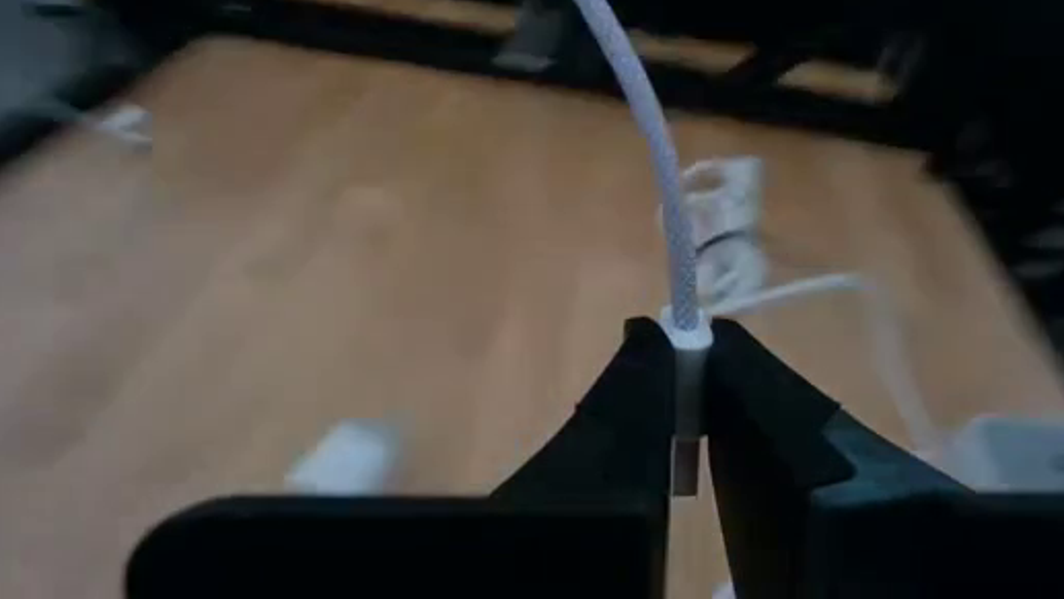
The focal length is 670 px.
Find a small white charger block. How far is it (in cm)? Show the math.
Position in the image: (346, 468)
Opposite edges: (303, 457), (396, 457)
Size in the image = 396 − 303 = 93 px
Actual size ≈ 3.9 cm
Distance from the camera = focal length × actual size / size in the image = 670 × 3.9 / 93 = 28.1 cm
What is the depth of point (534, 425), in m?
0.35
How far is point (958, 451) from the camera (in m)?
0.21
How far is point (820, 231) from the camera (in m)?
0.54
